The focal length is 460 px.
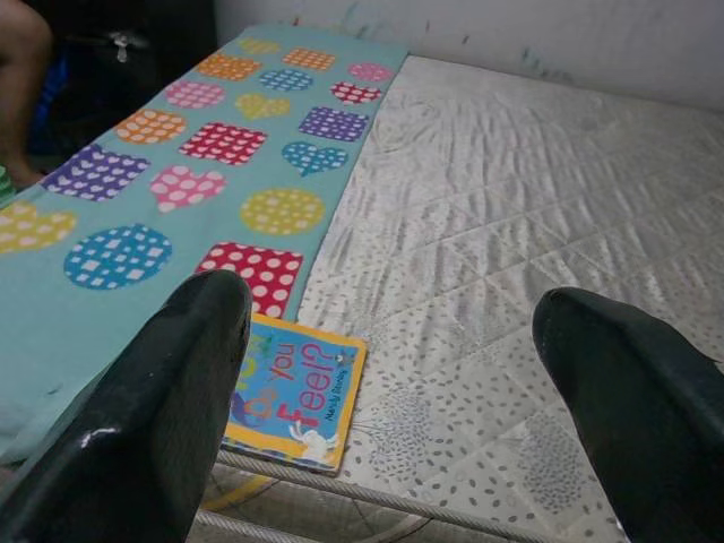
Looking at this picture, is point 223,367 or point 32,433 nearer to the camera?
point 223,367

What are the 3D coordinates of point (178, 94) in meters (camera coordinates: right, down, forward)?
(-0.404, -0.388, 1.001)

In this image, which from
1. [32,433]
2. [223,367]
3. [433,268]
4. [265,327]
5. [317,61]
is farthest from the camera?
[317,61]

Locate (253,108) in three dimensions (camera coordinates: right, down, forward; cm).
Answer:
(-24.0, -35.8, 100.1)

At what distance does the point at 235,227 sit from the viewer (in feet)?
2.312

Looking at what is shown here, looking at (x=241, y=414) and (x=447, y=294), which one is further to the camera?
(x=447, y=294)

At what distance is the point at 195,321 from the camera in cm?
7.6

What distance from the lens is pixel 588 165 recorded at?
1002 millimetres

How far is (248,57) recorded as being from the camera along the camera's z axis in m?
1.193

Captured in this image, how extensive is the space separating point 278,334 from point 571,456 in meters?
0.350

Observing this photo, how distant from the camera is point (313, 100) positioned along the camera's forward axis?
3.506ft

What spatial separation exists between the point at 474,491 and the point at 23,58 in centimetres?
127.1

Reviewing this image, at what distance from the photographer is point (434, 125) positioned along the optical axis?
3.465 feet

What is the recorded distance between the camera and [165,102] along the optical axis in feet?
3.181

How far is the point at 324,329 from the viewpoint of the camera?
1.906 ft

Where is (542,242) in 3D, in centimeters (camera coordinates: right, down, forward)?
(29.5, -5.1, 76.6)

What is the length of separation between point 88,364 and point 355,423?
0.962ft

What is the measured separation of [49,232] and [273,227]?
0.309 m

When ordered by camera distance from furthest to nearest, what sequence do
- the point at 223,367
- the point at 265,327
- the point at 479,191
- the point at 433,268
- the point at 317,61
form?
the point at 317,61 > the point at 479,191 > the point at 433,268 > the point at 265,327 > the point at 223,367

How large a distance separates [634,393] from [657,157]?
123.9cm

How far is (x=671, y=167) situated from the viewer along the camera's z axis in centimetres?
105.0

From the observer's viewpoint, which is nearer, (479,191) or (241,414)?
(241,414)
